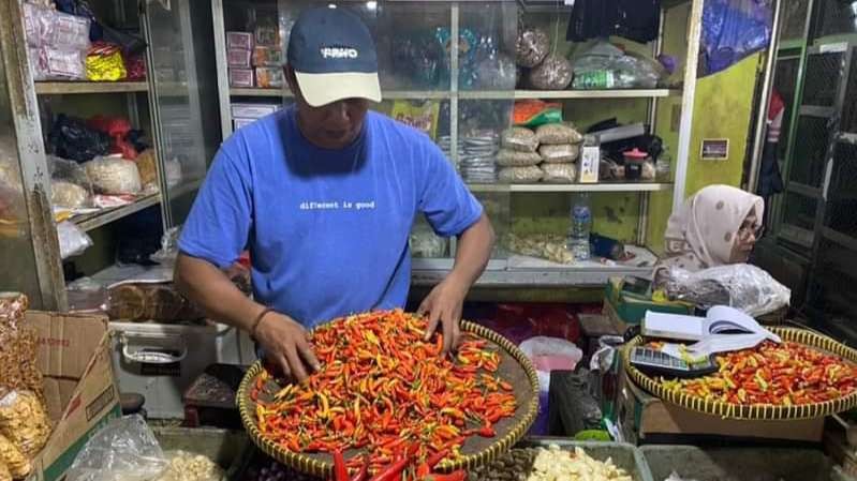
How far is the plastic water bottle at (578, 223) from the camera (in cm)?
343.2
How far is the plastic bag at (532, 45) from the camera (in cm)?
311.5
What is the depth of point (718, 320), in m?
1.66
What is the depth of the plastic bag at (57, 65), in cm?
231.4
